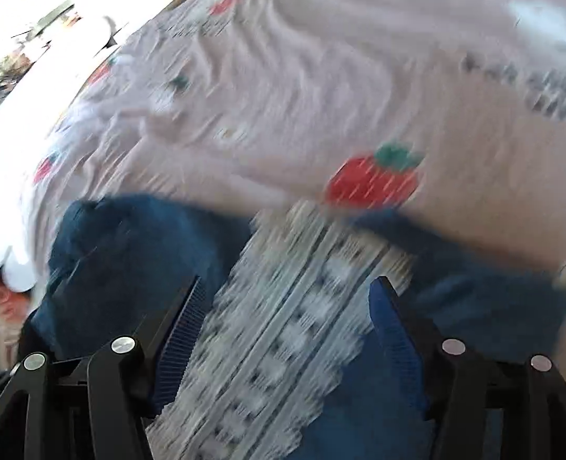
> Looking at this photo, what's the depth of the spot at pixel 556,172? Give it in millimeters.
About 154 mm.
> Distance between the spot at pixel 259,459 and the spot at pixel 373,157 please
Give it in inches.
About 8.2 in.
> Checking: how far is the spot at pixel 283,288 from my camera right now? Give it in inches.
About 6.6 in.
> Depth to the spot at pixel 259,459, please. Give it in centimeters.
About 13.7 cm.
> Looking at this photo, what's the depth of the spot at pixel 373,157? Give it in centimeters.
About 22.2 cm.
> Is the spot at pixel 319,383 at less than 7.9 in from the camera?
Yes.
